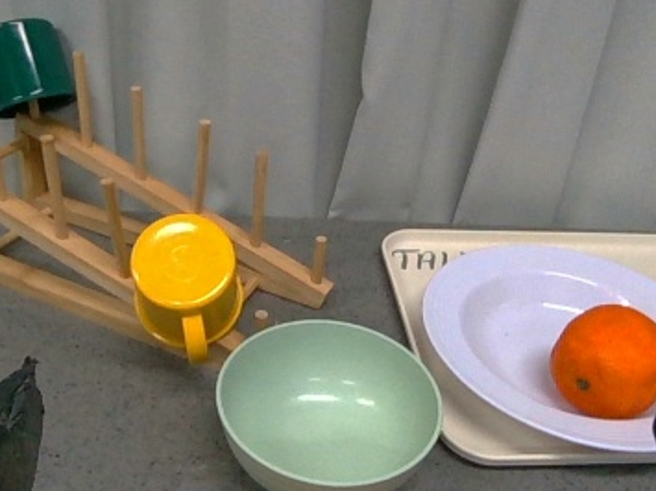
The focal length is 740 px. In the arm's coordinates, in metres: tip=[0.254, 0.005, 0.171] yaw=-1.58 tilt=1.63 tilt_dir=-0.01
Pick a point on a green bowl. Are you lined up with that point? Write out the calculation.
Green bowl: at (331, 412)
Going straight down, the gripper lands: below the picture
Gap right in the picture ~ 0.035 m
Gap up in the picture ~ 0.316 m
Picture right, in the arm's axes = (cos(yaw), sin(yaw)) = (cos(-1.58), sin(-1.58)) = (-0.009, -1.000)
Picture up, in the arm's axes = (-sin(yaw), cos(yaw)) = (1.000, -0.009)
Move = gap right * picture right + gap up * picture up = 0.035 * (-0.009, -1.000) + 0.316 * (1.000, -0.009) = (0.316, -0.038) m
New position = tip + move = (0.254, 0.005) + (0.316, -0.038) = (0.570, -0.033) m
Length of the move = sqrt(0.316**2 + (-0.038)**2) = 0.318 m
Lined up (within 0.02 m)? 0.318 >= 0.02, so no
